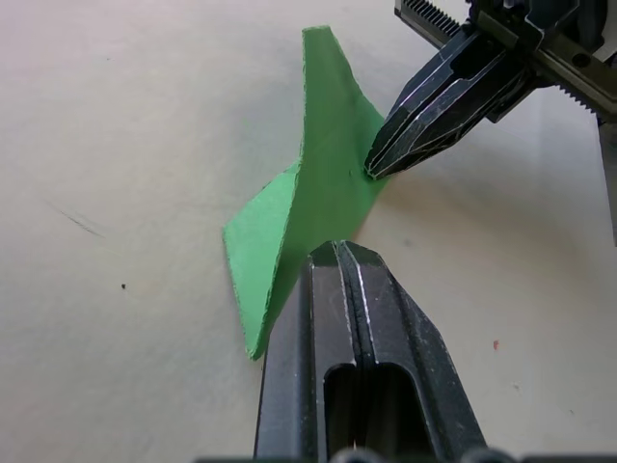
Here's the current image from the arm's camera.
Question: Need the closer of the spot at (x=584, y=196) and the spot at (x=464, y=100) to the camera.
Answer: The spot at (x=464, y=100)

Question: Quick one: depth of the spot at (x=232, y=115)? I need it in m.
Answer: 0.17 metres

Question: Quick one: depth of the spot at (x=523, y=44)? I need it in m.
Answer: 0.14 metres

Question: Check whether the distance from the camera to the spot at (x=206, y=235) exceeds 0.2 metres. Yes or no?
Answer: No

